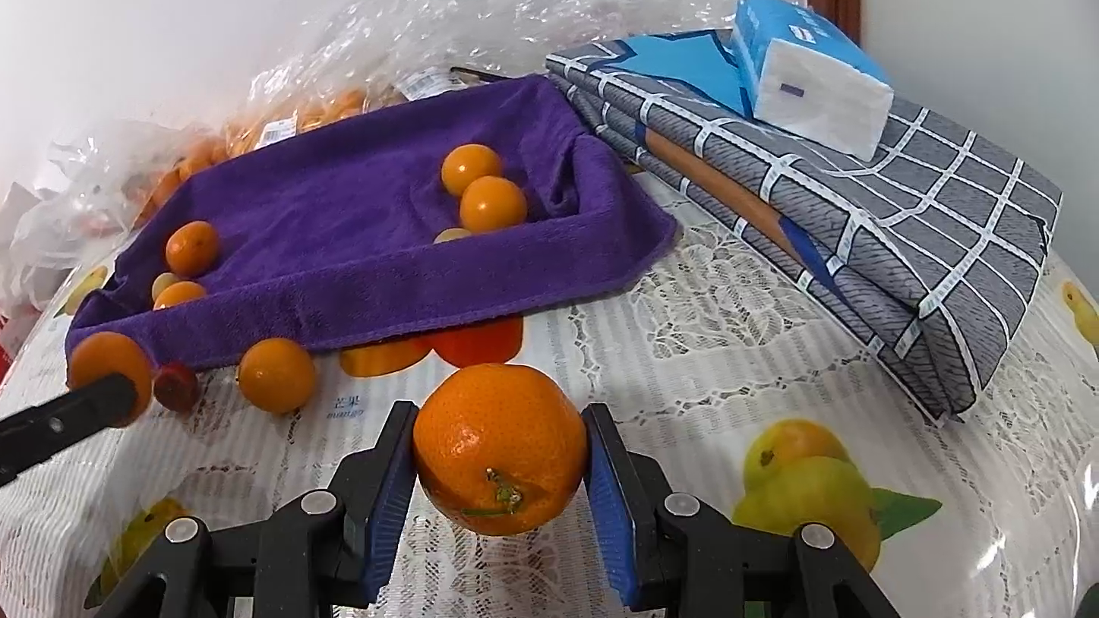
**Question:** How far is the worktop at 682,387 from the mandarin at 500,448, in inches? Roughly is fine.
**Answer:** Roughly 3 inches.

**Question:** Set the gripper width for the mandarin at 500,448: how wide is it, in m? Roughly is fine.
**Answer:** It's about 0.04 metres across.

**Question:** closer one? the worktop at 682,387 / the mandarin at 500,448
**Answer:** The mandarin is nearer.

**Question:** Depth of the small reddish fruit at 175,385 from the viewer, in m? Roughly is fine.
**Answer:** Somewhere near 0.18 metres.

